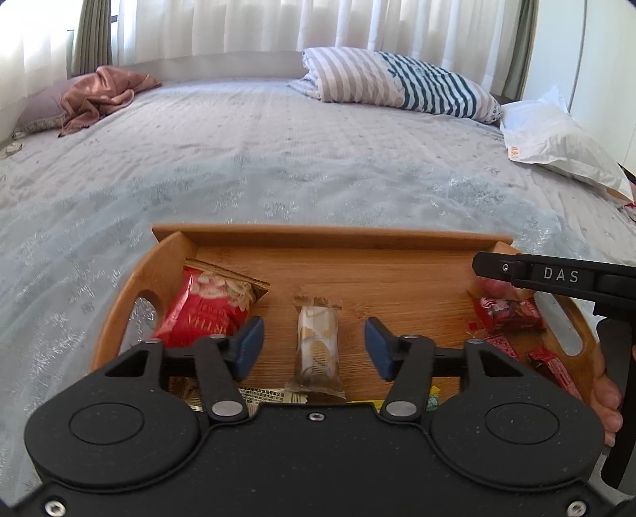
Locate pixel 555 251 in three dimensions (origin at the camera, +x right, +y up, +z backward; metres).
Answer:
(0.314, -0.001, -0.300)

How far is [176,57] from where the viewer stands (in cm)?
112.3

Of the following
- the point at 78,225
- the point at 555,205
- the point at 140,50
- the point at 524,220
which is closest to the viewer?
the point at 78,225

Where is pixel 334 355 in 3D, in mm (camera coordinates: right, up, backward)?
(10, -62, -170)

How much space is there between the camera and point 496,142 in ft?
2.743

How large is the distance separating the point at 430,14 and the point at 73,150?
1658mm

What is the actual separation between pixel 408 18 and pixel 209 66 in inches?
41.07

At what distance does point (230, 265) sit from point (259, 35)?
1395 millimetres

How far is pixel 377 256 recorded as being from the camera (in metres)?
0.267

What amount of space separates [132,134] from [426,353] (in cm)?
69.0

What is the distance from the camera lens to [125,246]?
23.7 cm

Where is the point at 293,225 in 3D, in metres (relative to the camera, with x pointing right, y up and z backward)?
(-0.021, 0.022, -0.260)

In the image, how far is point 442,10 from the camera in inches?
42.83

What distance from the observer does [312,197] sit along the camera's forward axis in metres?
0.349

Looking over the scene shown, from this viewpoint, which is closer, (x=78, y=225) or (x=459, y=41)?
(x=78, y=225)

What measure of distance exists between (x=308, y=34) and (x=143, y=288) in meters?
1.456

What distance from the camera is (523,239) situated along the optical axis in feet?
1.027

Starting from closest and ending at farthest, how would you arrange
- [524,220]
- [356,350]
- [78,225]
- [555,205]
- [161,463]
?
1. [161,463]
2. [356,350]
3. [78,225]
4. [524,220]
5. [555,205]

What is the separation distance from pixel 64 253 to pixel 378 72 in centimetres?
108.8

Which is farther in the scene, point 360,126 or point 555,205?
point 360,126

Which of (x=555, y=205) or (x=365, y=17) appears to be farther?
(x=365, y=17)

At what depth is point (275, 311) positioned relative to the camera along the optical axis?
0.206 m

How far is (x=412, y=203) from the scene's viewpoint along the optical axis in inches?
14.43
